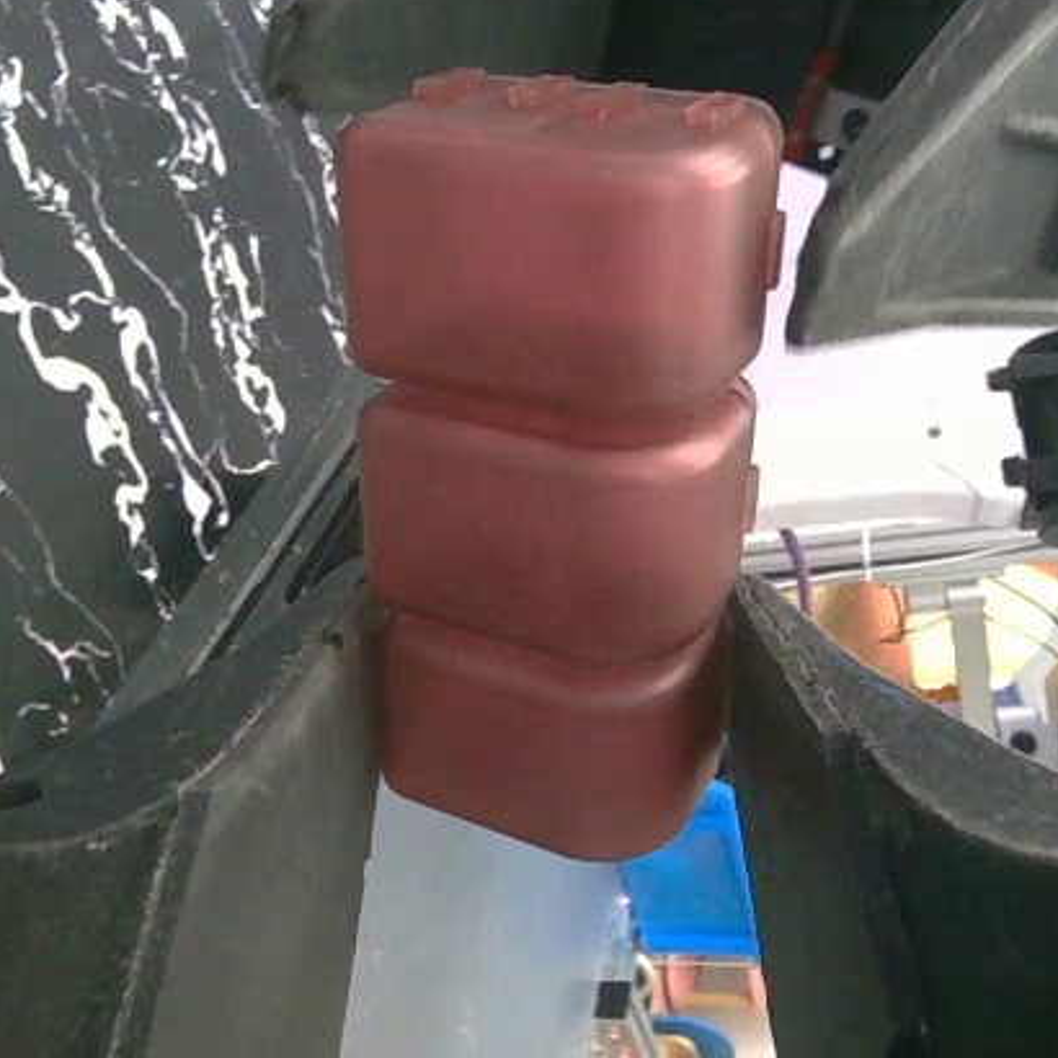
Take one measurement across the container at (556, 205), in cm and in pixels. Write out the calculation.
Actual size ≈ 3.1 cm
Edges: (541, 405), (573, 84)
Size in the image = √((573 − 541)² + (405 − 84)²) = 323 px
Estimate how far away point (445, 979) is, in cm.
63.2
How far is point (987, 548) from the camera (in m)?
0.857
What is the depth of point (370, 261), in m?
0.106
